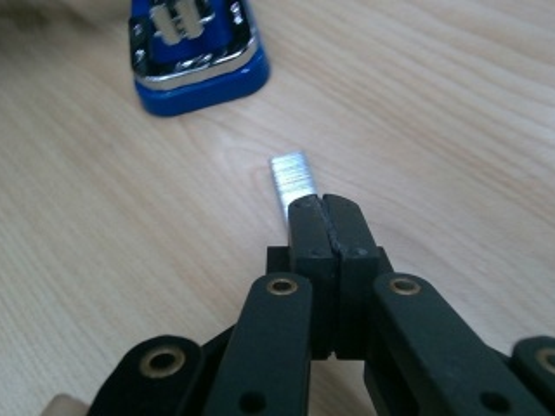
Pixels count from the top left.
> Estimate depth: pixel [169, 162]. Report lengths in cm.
around 15.0 centimeters
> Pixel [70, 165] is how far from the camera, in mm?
around 157 millimeters
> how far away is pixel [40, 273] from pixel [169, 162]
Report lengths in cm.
around 6.0 centimeters
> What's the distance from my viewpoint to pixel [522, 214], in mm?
around 120 millimeters
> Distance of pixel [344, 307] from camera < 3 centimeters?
no
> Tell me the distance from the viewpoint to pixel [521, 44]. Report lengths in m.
around 0.154 meters
